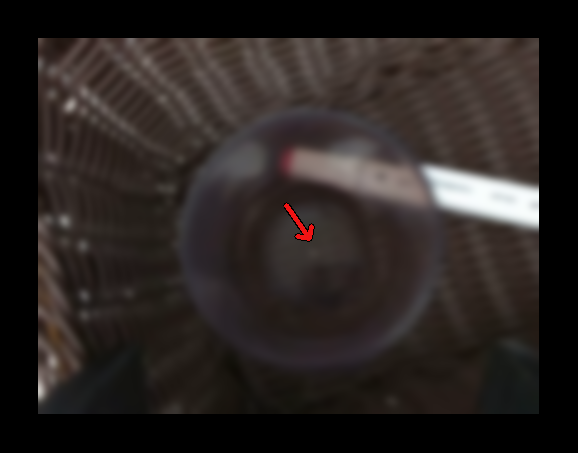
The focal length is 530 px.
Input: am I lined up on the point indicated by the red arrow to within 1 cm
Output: nope
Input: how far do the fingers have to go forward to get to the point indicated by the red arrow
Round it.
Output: 12 cm
